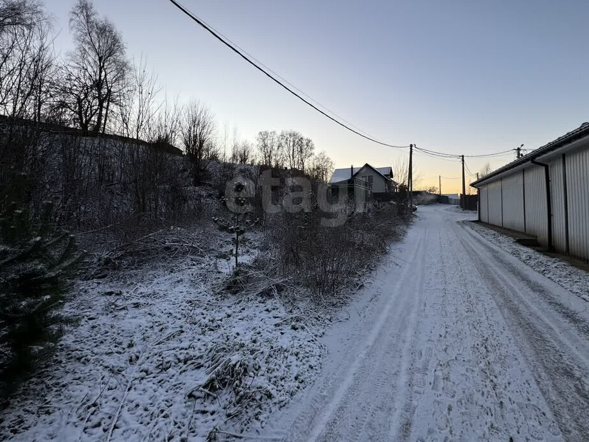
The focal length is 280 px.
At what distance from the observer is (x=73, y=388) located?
269cm

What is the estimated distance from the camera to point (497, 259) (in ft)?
26.9

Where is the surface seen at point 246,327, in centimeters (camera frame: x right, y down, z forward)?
(-68, 150, 393)

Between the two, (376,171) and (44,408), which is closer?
(44,408)

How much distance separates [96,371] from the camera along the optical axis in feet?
9.69

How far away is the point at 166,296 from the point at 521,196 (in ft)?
47.7

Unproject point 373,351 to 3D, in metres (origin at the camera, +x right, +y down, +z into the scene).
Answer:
(1.01, 1.67, 3.55)

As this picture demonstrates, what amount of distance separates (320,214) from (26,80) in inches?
279

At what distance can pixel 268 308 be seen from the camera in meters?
4.53

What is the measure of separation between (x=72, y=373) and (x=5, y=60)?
20.9 feet

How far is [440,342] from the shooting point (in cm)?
367

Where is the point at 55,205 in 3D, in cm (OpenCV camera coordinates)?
(-563, -37, 659)

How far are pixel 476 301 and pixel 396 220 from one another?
12298mm

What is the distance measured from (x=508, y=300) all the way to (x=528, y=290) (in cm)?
99

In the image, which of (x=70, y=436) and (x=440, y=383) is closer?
(x=70, y=436)

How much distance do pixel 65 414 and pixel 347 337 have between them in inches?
124

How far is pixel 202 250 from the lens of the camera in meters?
6.86

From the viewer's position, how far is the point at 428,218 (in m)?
24.1

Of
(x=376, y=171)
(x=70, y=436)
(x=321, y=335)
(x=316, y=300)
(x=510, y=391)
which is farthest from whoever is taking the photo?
(x=376, y=171)

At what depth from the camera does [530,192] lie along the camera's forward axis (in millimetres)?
11216

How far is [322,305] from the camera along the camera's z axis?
15.9 ft

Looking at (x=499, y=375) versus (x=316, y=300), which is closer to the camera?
(x=499, y=375)

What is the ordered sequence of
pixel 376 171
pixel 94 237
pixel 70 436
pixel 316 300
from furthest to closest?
pixel 376 171 → pixel 94 237 → pixel 316 300 → pixel 70 436
